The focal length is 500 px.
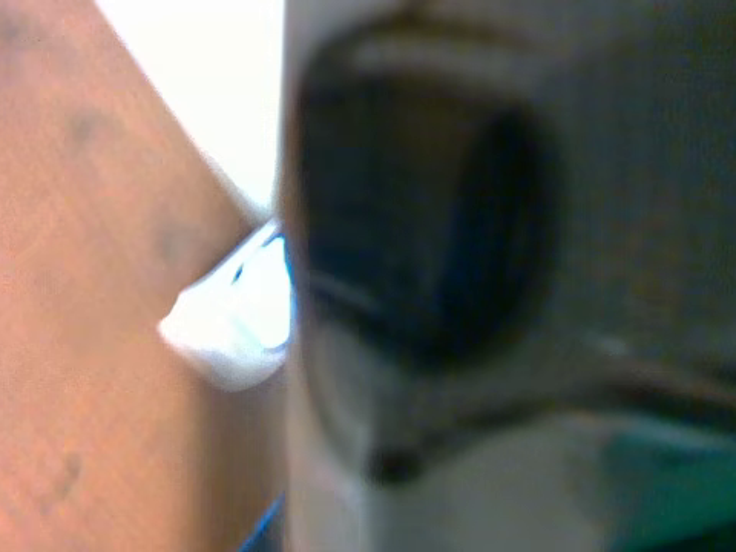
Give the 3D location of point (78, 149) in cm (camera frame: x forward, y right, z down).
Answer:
(38.9, -23.1, -10.1)

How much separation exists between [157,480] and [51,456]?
0.077m

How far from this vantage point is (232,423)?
42.3 cm

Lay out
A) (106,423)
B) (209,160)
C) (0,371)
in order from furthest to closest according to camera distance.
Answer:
(209,160)
(106,423)
(0,371)

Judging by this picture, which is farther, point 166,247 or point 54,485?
point 166,247

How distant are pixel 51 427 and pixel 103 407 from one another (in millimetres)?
35

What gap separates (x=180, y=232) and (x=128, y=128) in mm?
99

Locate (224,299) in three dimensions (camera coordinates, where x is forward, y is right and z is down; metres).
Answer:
(0.393, -0.114, 0.019)

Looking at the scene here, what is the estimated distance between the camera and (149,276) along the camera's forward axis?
1.323ft

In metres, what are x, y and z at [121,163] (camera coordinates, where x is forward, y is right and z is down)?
(0.410, -0.207, -0.095)

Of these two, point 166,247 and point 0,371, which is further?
point 166,247

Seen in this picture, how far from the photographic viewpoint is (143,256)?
40.4 centimetres

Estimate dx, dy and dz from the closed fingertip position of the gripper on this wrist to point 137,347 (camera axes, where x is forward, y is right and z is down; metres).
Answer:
(0.289, -0.178, 0.021)

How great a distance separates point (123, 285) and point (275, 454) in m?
0.196

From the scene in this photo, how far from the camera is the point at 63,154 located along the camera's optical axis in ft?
1.245

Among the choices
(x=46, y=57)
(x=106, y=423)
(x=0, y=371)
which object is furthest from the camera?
(x=46, y=57)

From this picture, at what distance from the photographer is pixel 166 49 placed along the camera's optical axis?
0.463 meters

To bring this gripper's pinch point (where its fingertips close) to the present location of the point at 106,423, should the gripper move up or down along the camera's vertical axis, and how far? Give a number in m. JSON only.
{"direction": "down", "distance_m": 0.074}

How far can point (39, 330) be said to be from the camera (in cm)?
34.1

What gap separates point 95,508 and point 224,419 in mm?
112

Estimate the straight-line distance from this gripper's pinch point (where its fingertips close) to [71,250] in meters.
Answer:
0.356

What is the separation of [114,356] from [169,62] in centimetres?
27.9

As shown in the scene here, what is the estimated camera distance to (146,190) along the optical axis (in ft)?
1.373

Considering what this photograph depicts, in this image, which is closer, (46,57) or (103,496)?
(103,496)

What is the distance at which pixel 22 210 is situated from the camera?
351 mm

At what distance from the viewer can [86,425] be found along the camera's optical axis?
348 millimetres
